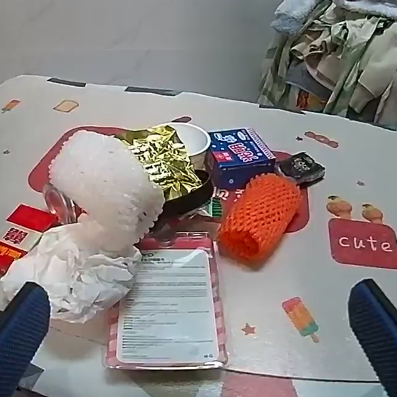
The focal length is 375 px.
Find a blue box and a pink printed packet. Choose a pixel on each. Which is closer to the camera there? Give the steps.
Blue box: pixel (239, 155), depth: about 48.7 cm
Pink printed packet: pixel (170, 310), depth: about 33.2 cm
Depths: 33.2 < 48.7
Closer: pink printed packet
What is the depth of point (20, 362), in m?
0.09
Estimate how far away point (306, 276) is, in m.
0.38
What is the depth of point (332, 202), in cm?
47.4
